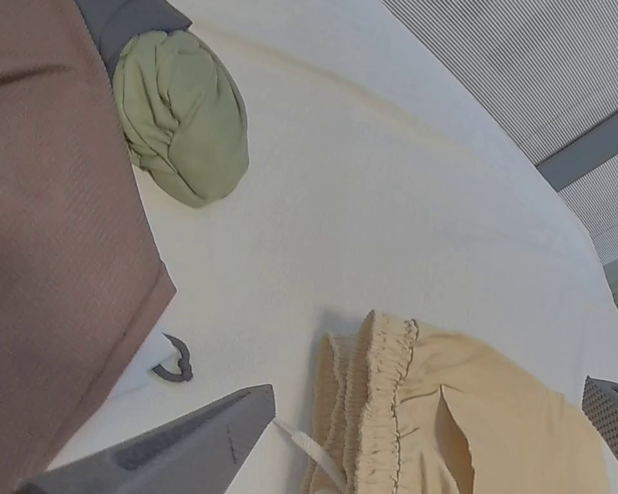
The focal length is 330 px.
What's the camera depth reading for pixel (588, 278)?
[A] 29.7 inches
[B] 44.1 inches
[A] 29.7 inches
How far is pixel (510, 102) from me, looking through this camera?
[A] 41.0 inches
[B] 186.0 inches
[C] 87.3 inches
[A] 41.0 inches
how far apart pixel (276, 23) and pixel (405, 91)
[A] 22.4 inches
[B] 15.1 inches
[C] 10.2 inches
[C] 10.2 inches
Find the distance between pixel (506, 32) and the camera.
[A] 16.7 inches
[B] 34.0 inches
[B] 34.0 inches
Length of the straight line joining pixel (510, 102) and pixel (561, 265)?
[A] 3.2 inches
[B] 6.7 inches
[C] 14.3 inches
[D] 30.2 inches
[D] 30.2 inches
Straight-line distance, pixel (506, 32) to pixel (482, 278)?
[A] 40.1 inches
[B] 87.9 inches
[A] 40.1 inches
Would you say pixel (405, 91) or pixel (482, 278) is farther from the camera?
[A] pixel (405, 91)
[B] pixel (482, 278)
[A] pixel (405, 91)
